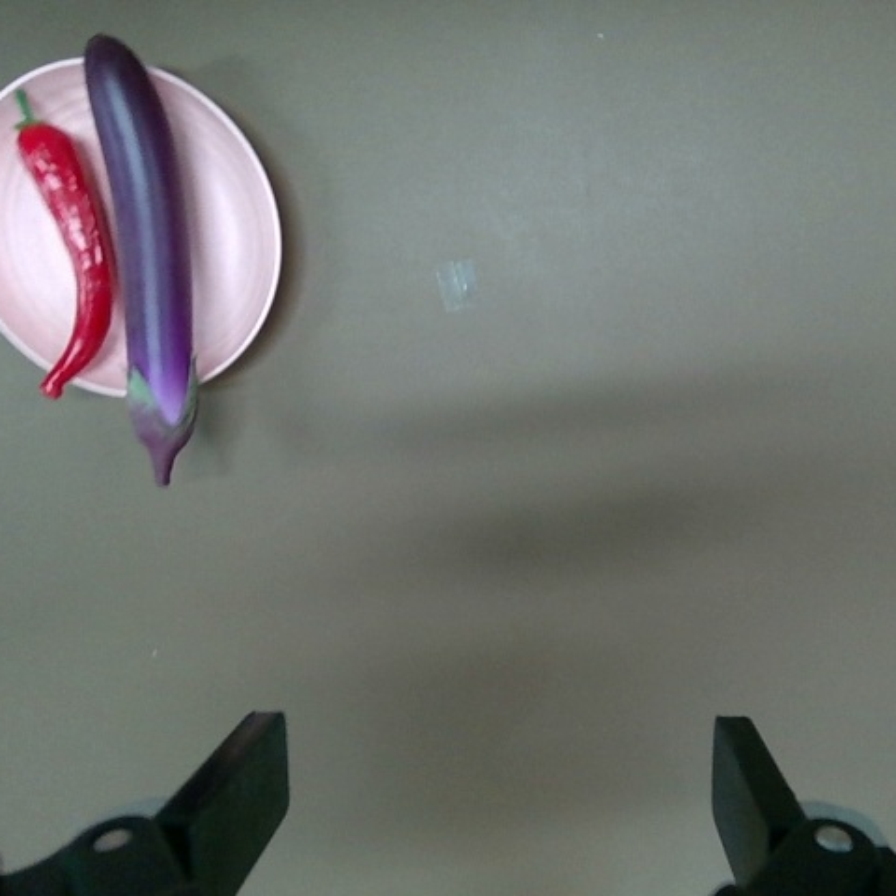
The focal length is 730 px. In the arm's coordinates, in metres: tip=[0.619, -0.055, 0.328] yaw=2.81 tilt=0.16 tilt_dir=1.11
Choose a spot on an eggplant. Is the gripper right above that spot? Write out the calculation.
Eggplant: at (135, 131)
Where the gripper would land: (543, 425)
Offset right in the picture ≈ -0.222 m
Offset up in the picture ≈ 0.182 m
Picture right, in the arm's axes = (cos(yaw), sin(yaw)) = (cos(2.81), sin(2.81)) = (-0.946, 0.326)
Picture up, in the arm's axes = (-sin(yaw), cos(yaw)) = (-0.326, -0.946)
Move = offset right · picture right + offset up · picture up = -0.222 · (-0.946, 0.326) + 0.182 · (-0.326, -0.946) = (0.151, -0.245) m
Goal = tip + move = (0.619, -0.055) + (0.151, -0.245) = (0.770, -0.300) m
Length of the move = √(0.151² + (-0.245)²) = 0.288 m
Lined up (within 0.02 m)? 0.288 ≥ 0.02, so no
